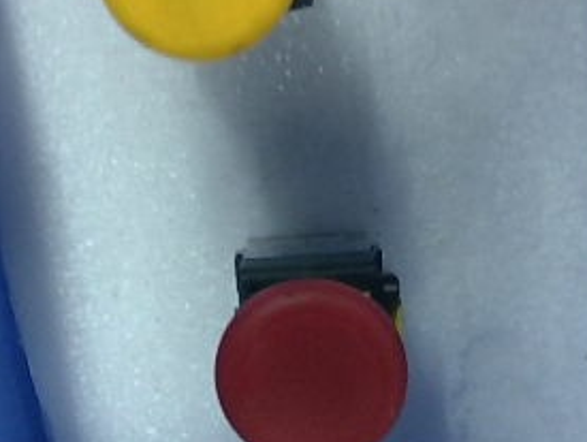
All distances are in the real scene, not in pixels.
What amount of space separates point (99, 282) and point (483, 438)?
0.379 feet

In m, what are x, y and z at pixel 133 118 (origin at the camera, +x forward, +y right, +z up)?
(0.262, -0.042, 0.027)

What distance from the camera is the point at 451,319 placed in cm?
27.1

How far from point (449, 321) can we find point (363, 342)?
85mm

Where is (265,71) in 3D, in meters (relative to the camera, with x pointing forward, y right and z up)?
(0.260, -0.007, 0.039)

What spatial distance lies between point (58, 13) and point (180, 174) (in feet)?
0.170

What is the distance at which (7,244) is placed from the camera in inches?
10.52

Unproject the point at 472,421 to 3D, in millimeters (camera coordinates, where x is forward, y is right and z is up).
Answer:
(276, 50, -56)

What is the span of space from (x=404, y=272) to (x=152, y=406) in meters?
0.080

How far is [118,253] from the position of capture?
0.268m

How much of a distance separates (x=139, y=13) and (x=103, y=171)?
9.2 centimetres

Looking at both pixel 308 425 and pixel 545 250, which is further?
pixel 545 250

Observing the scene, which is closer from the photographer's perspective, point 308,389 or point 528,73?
point 308,389

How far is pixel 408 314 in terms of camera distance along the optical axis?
0.889 ft

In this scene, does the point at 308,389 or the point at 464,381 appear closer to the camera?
the point at 308,389

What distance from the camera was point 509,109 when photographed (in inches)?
10.27

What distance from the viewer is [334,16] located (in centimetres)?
25.8

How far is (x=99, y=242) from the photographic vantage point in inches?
10.54

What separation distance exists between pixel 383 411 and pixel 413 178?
0.087 metres

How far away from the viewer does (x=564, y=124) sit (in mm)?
261

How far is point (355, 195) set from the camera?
265 mm
